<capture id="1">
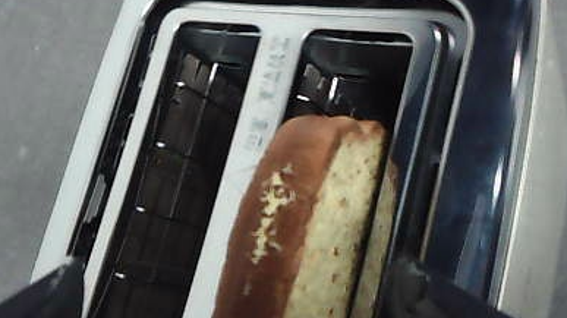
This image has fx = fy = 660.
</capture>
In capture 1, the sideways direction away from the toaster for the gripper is left.
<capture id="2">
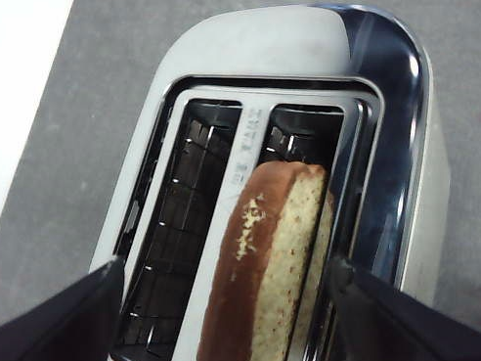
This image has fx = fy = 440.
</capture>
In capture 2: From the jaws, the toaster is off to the right as seen in the photo.
